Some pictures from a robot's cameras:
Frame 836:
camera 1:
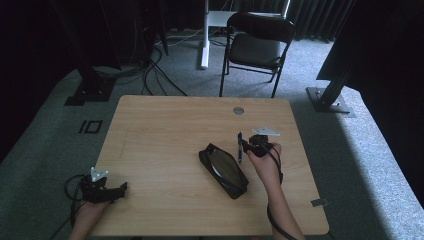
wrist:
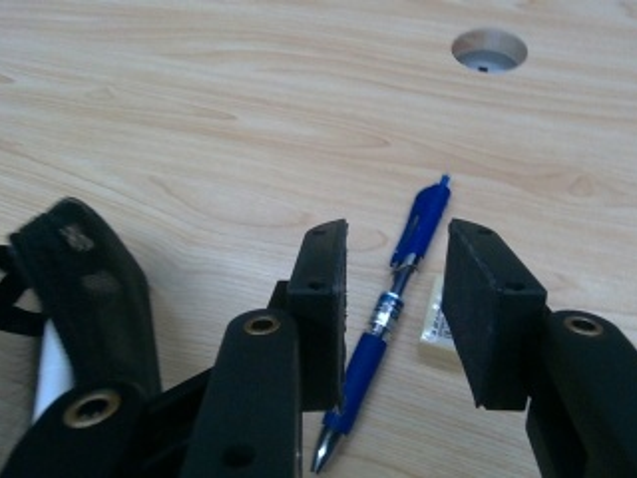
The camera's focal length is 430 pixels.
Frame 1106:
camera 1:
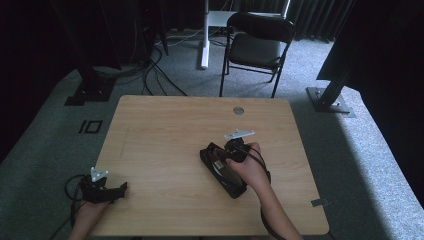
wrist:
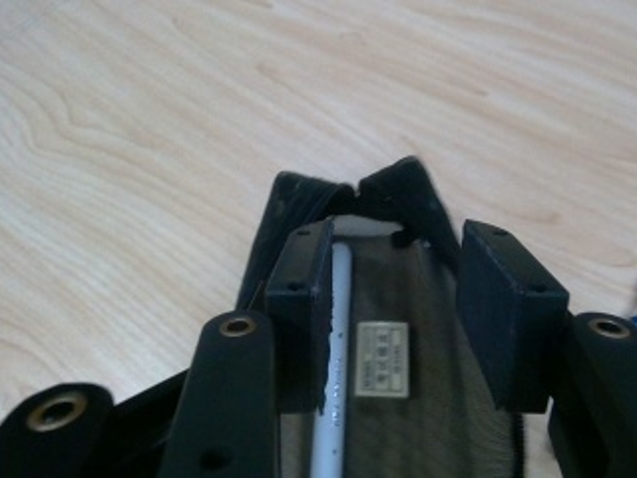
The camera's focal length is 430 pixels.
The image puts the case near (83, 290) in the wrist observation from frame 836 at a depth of 136 mm.
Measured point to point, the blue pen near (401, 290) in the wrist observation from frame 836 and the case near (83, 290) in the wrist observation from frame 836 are 118 mm apart.
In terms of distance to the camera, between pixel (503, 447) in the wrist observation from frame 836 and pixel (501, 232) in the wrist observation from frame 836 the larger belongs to pixel (501, 232) in the wrist observation from frame 836.
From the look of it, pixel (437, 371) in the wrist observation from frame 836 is 173 mm from the camera.
